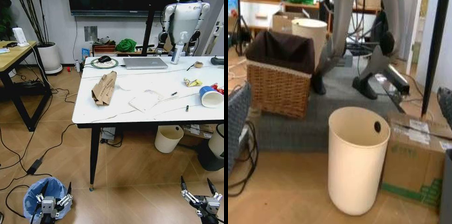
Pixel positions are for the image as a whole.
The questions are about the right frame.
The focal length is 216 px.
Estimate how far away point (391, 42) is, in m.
1.132
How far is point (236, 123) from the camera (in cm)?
10.1
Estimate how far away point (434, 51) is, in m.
1.062
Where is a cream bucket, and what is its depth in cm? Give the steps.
Pixel: (357, 158)
Opposite edges: (328, 161), (384, 161)
Span in the image = 384 - 328 = 56 px
True span: about 19.9 cm
Distance from the camera = focal length * true span / span in the image = 216 * 19.9 / 56 = 76.8 cm
